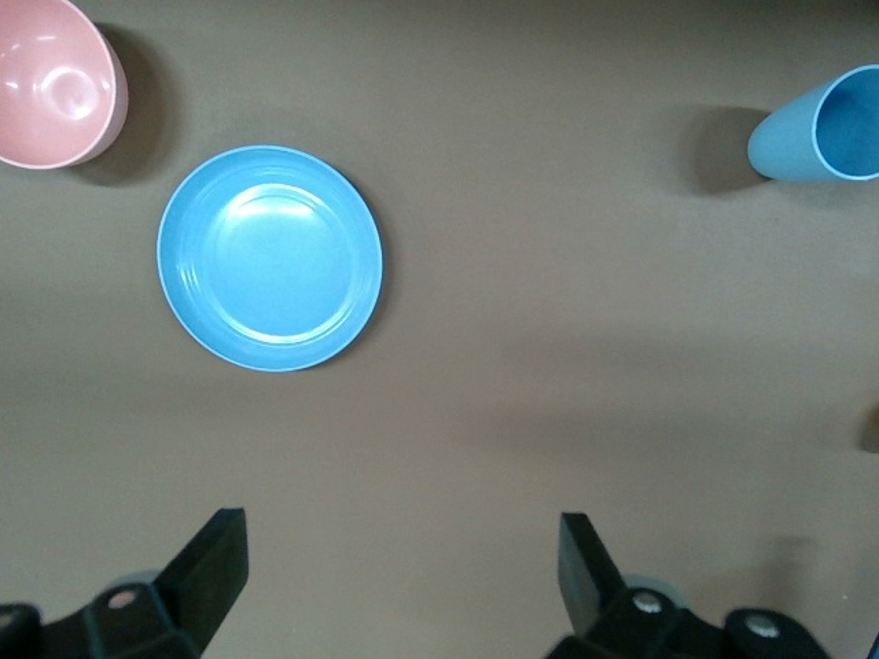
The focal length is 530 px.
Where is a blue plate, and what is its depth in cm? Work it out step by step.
Location: (269, 247)
Edges: (269, 146), (269, 370)
Span in the image = 370 - 146 = 224 px
True span ~ 20.0 cm
Distance = focal length * true span / span in the image = 530 * 20.0 / 224 = 47.3 cm
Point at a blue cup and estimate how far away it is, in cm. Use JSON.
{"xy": [806, 137], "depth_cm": 38.5}
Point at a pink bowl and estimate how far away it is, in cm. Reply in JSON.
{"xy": [62, 78], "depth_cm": 45.0}
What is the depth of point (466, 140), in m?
0.473
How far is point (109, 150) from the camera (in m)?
0.472
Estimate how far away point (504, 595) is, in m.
0.561
